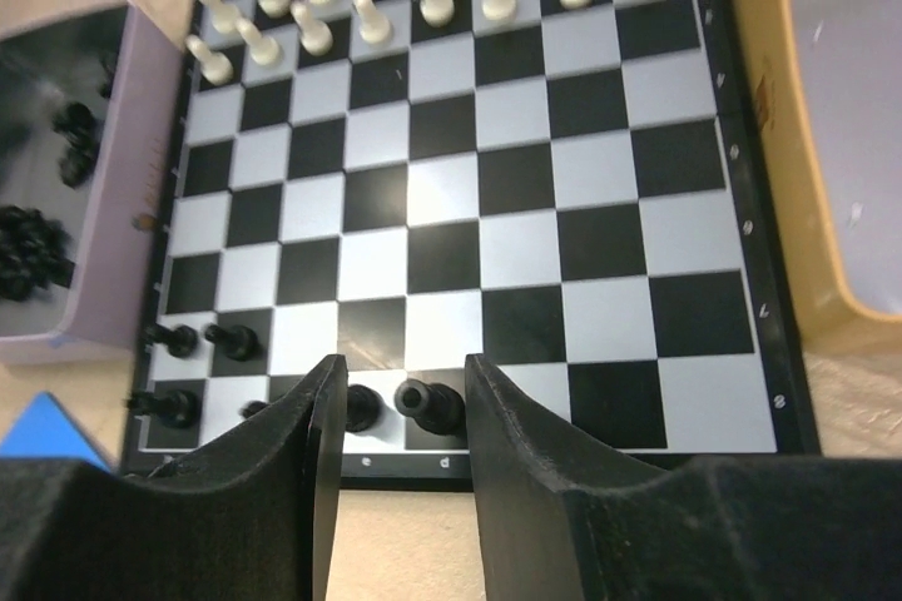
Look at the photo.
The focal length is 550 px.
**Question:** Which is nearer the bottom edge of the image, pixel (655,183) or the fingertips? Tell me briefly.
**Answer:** The fingertips are nearer the bottom of the image than pixel (655,183).

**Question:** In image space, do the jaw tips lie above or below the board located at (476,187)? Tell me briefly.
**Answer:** In the image, the jaw tips are below the board located at (476,187).

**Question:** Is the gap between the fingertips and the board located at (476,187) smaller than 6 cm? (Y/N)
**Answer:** N

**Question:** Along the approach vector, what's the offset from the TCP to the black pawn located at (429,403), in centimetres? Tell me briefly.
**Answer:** Looks like 2.3 cm.

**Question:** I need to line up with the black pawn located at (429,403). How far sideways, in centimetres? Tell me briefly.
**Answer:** 0.9 cm to the right or so.

